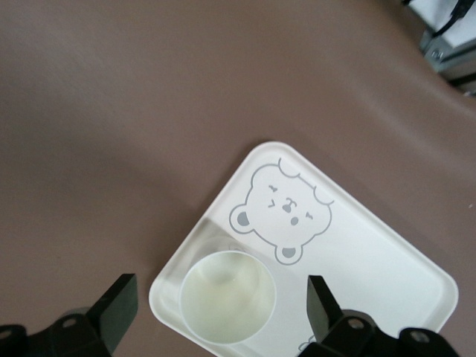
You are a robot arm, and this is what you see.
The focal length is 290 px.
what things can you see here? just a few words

white bear tray, white cup, black gripper fingers, brown surface, metal frame piece

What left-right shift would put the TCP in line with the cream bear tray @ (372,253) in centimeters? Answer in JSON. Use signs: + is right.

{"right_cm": 16.1}

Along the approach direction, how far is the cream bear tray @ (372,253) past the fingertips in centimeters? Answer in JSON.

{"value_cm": 16.0}

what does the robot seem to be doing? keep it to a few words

picking up or placing a cup on a tray

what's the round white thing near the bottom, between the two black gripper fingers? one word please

cup

